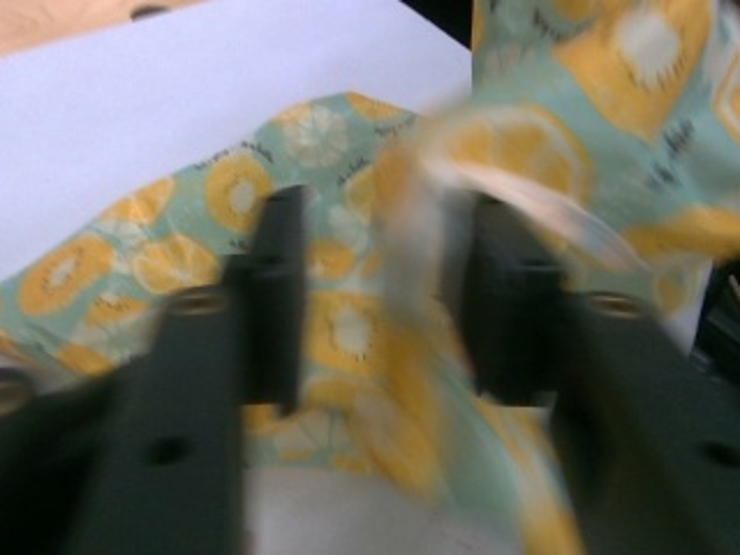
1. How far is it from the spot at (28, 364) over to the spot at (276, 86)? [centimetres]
28.0
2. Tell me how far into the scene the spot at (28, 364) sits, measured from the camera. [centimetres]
21.9
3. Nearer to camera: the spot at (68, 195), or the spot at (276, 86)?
spot at (68, 195)
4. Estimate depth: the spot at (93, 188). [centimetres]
29.1
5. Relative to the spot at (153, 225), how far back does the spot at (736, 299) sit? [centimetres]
63.7
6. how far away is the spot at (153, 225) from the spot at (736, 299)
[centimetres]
99.3
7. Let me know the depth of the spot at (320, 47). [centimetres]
45.9
